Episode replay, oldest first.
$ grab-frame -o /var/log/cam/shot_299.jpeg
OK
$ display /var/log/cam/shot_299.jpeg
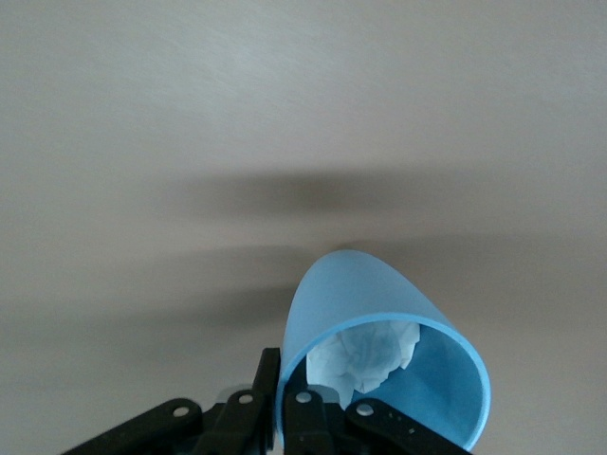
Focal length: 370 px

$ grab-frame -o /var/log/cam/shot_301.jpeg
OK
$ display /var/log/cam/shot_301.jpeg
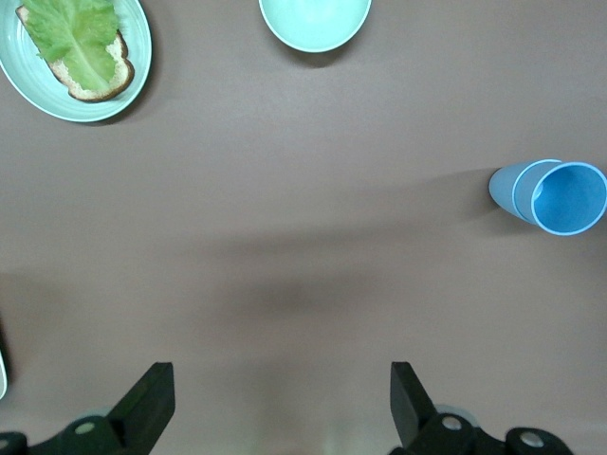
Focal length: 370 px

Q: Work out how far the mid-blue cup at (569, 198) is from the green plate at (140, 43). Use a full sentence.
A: A string stretched from the mid-blue cup at (569, 198) to the green plate at (140, 43) would measure 57.8 centimetres.
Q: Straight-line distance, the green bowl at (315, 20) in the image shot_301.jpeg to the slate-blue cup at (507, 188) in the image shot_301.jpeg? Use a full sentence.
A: The actual distance between the green bowl at (315, 20) in the image shot_301.jpeg and the slate-blue cup at (507, 188) in the image shot_301.jpeg is close to 32.6 centimetres.
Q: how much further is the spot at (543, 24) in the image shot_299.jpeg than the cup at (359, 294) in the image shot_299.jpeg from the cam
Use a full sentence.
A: From the viewpoint, the spot at (543, 24) in the image shot_299.jpeg is farther than the cup at (359, 294) in the image shot_299.jpeg by approximately 7.5 centimetres.
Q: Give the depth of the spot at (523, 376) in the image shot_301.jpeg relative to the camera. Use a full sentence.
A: The distance from the camera to the spot at (523, 376) in the image shot_301.jpeg is 59.5 centimetres.
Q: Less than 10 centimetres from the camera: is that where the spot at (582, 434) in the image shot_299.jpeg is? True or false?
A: False
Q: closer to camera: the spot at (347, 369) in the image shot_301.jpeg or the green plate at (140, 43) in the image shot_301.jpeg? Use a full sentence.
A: Out of the spot at (347, 369) in the image shot_301.jpeg and the green plate at (140, 43) in the image shot_301.jpeg, closest to the camera is the green plate at (140, 43) in the image shot_301.jpeg.
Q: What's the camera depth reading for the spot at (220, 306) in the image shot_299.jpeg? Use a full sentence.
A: The depth at the spot at (220, 306) in the image shot_299.jpeg is 26.0 centimetres.
